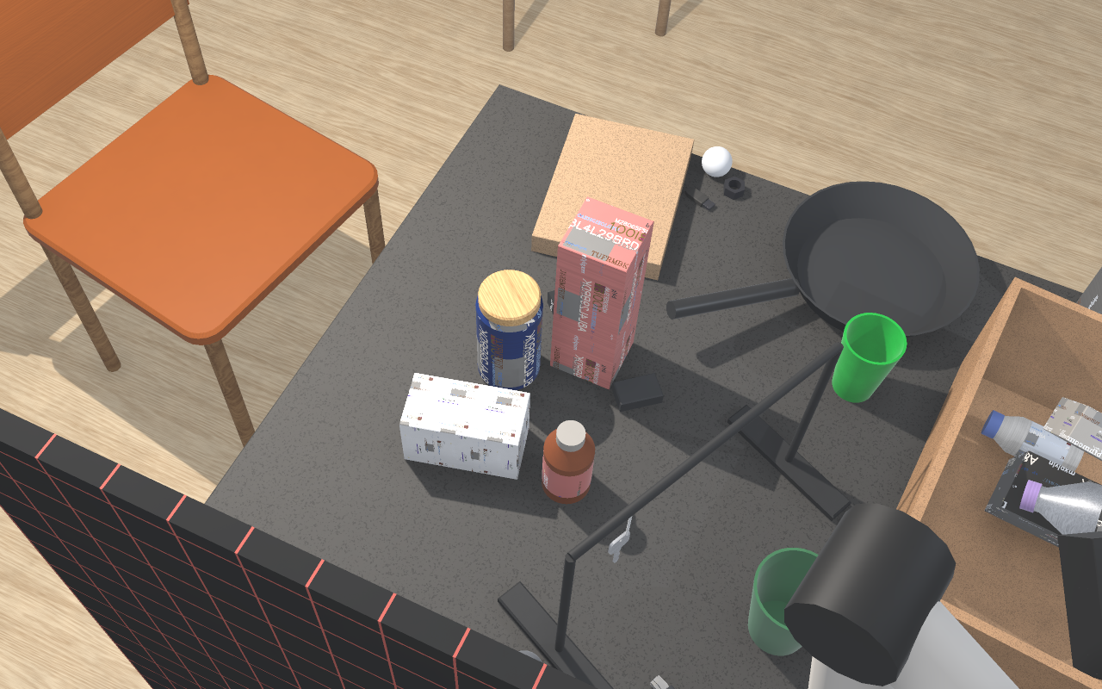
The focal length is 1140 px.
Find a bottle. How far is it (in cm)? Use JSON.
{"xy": [567, 462], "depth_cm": 117.8}
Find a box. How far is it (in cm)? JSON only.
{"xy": [465, 425], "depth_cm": 120.5}
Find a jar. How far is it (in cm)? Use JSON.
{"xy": [509, 329], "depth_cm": 121.6}
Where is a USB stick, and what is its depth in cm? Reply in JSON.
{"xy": [699, 198], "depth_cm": 148.6}
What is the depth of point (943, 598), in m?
1.198
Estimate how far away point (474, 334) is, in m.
1.365
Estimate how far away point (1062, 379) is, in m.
1.287
